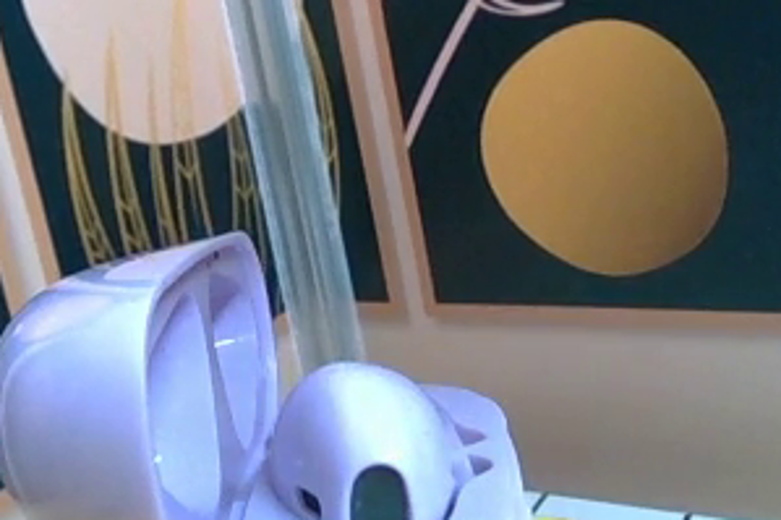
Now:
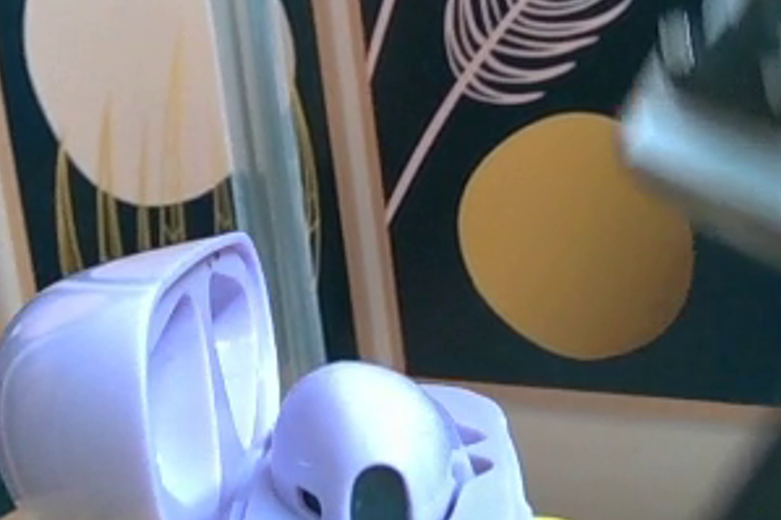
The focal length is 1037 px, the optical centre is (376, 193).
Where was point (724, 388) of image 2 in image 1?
[765, 297]
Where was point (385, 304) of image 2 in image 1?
[409, 228]
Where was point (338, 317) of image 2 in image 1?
[362, 242]
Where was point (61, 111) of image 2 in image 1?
[62, 51]
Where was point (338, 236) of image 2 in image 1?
[357, 162]
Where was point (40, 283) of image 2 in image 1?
[54, 230]
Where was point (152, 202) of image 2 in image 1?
[164, 140]
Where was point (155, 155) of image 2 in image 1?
[164, 91]
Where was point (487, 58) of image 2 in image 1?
out of view
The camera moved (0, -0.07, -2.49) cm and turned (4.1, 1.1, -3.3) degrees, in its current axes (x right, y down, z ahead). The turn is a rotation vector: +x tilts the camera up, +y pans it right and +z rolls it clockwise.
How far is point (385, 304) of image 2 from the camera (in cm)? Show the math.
In image 1: (409, 228)
Lens distortion: small
With the camera's turn undone = (409, 228) rotated by (-4.1, -1.1, 3.3) degrees = (385, 304)
Disparity in x = 385 - 385 = 0 px, too small to triangulate
Depth by eye: about 83.8 cm
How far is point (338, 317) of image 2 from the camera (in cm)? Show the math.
In image 1: (362, 242)
Lens distortion: small
With the camera's turn undone = (362, 242) rotated by (-4.1, -1.1, 3.3) degrees = (337, 315)
Disparity in y = 315 - 317 = -2 px, too small to triangulate
Depth by eye: about 86.4 cm
